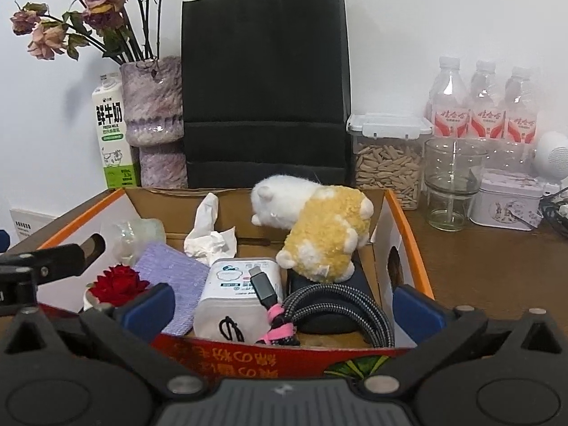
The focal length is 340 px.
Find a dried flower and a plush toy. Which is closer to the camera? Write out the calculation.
Dried flower: at (48, 41), depth ≈ 40.4 cm
Plush toy: at (330, 228), depth ≈ 25.6 cm
Comparison: 25.6 < 40.4
Closer: plush toy
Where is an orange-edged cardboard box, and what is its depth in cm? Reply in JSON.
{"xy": [390, 259], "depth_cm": 29.2}
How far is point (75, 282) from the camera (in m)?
0.283
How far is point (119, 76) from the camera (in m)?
0.562
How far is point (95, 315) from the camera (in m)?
0.077
